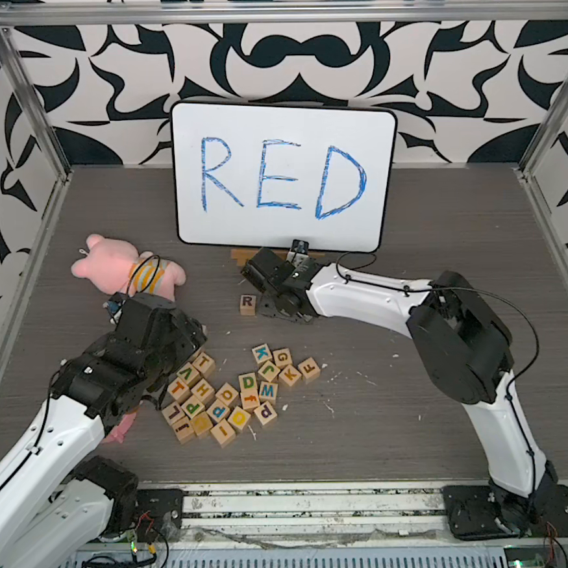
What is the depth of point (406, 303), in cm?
57.7
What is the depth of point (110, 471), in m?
0.677
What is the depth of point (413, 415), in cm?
85.3
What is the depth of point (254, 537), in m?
0.748
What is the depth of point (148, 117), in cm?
113.6
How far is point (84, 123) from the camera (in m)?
1.164
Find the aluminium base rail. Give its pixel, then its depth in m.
(412, 518), 0.764 m
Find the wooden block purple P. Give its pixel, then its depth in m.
(265, 413), 0.830 m
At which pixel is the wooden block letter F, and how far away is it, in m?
(309, 368), 0.878 m
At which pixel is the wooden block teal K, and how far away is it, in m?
(261, 352), 0.898 m
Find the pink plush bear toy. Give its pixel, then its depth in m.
(110, 261), 0.957 m
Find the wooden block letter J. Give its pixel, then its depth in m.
(268, 371), 0.877 m
